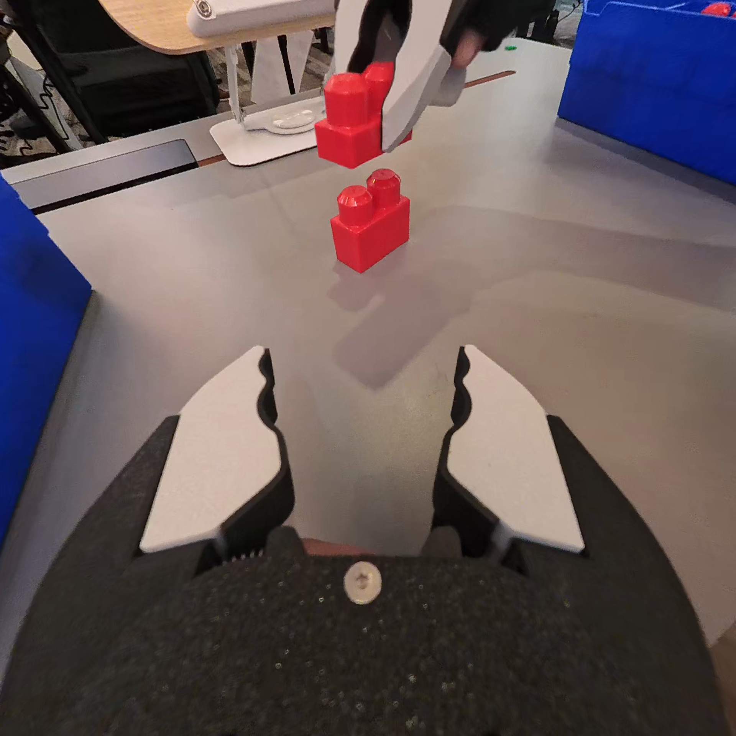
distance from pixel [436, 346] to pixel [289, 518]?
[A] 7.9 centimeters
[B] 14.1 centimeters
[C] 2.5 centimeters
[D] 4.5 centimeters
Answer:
[B]
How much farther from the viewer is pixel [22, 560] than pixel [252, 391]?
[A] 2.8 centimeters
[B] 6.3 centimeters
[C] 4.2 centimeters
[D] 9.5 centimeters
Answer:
[B]
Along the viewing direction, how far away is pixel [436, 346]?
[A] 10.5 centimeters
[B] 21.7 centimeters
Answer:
[B]
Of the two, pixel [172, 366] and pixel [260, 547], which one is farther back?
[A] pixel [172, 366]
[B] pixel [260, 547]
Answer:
[A]
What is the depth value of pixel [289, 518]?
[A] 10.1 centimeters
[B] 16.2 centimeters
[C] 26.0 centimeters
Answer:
[B]
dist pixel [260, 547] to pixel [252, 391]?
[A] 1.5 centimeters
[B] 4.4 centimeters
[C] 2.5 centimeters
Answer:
[B]
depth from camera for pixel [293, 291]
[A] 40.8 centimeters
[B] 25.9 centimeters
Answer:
[B]
